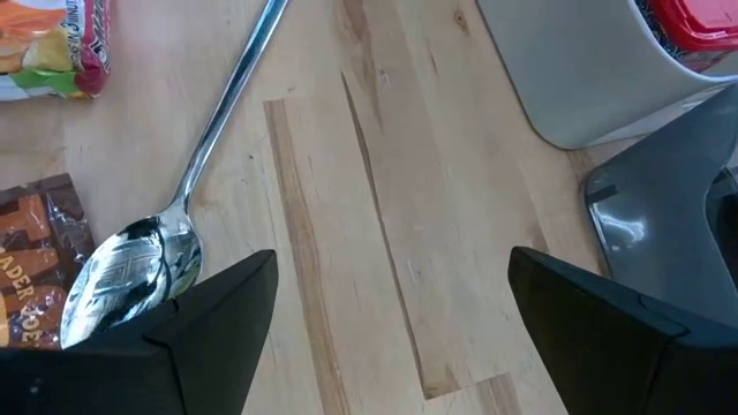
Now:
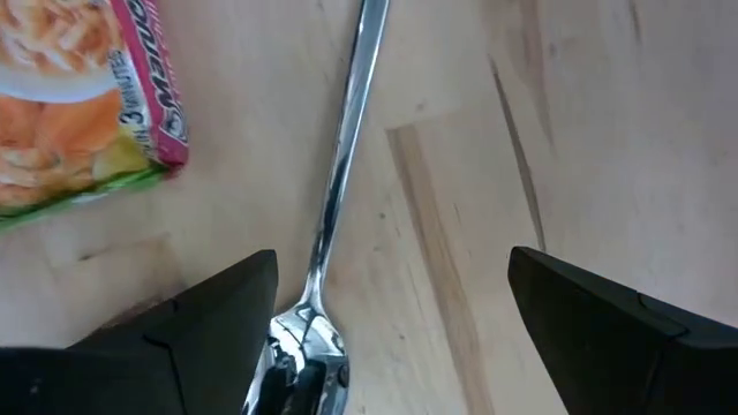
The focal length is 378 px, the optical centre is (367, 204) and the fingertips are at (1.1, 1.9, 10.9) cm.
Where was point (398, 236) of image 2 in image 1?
[262, 173]
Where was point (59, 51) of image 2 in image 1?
out of view
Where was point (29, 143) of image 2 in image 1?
out of view
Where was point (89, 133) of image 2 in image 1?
[33, 24]
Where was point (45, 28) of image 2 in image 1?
out of view
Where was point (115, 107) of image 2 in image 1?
[60, 17]
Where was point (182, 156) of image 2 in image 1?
[100, 79]
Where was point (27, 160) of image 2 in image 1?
out of view
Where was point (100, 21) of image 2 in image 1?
out of view
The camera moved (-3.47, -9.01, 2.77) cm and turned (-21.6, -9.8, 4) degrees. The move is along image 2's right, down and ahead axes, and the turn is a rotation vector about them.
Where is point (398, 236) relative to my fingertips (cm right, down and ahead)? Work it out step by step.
Same point in image 1: (262, 173)
Lens distortion: small
With the camera's turn undone = (262, 173) rotated by (21.6, 9.8, -4) degrees = (315, 27)
Shift in y = 27 - 236 = -209 px
Pixels from centre = 27 - 204 = -177 px
Depth = (focal length * move down - pixels from centre * move ahead) / shift = (378 * (-9.01) - (-177) * 2.77) / (-209) = (-3405.78 - (-490.29)) / (-209) = -2915.49 / (-209) = 13.9 cm
Right of the camera = (x - centre x) * depth / focal length = (398 - 367) * 13.9 / 378 = 1.1 cm
Down from the camera = (y - centre y) * depth / focal length = (236 - 204) * 13.9 / 378 = 1.2 cm
From the fingertips = (right, down, depth) - fingertips = (1.1, 1.2, 13.9) - (1.1, 1.9, 10.9) = (0.0, -0.7, 3.0) cm
Between the fingers? no
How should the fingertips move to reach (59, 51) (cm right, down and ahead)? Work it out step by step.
Same point in image 1: out of view, so can't triangulate
Estimated depth ~ 9.6 cm
Right of the camera ~ -8.0 cm
Down from the camera ~ -4.0 cm
From the fingertips = (right, down, depth) - fingertips = (-8.0, -4.0, 9.6) - (1.1, 1.9, 10.9) = (-9.1, -5.9, -1.3) cm
Between the fingers? no
